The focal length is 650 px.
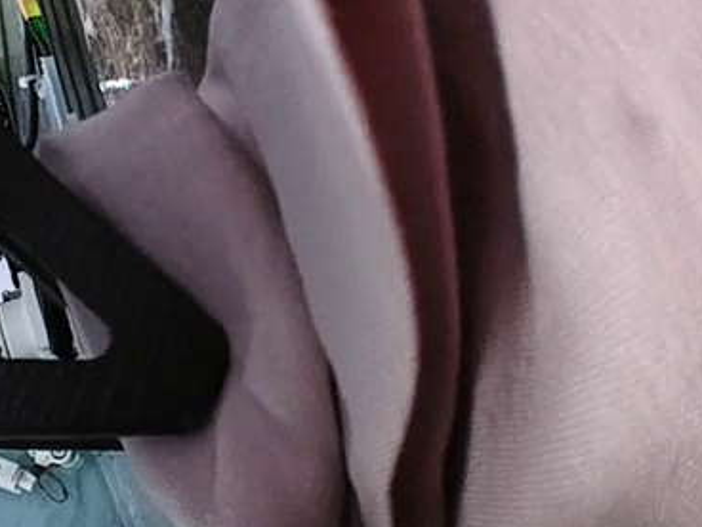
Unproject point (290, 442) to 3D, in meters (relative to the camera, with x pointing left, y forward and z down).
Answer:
(0.007, 0.080, 0.022)

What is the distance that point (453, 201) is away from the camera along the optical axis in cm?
6.4

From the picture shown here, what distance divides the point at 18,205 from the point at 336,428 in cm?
5.1

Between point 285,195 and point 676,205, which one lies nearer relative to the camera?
point 676,205

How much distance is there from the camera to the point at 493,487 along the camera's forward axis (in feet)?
0.229

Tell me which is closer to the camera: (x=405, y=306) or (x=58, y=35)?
(x=405, y=306)

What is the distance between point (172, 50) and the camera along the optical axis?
12.8 centimetres

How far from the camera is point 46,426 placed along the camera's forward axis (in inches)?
2.89

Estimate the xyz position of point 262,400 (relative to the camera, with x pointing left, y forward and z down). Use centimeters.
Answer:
(1.1, 8.2, 1.7)

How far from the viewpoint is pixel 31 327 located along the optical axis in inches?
35.77

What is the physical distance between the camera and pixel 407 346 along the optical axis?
0.220 ft

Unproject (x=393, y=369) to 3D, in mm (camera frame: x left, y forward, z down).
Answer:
(-5, 70, 11)

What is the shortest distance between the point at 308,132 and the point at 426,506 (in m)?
0.047

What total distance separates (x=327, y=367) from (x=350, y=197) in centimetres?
2.6

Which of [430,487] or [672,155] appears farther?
[430,487]

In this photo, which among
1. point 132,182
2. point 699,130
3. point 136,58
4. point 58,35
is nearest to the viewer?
point 699,130

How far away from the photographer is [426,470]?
0.074 m

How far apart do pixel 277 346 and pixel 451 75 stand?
0.137 ft

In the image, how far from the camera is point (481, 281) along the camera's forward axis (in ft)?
0.213

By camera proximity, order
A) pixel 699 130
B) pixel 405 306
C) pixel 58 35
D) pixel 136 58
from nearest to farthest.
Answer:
pixel 699 130
pixel 405 306
pixel 136 58
pixel 58 35

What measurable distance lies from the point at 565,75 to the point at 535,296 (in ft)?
0.069

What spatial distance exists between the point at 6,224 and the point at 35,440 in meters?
0.028

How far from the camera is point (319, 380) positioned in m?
0.083
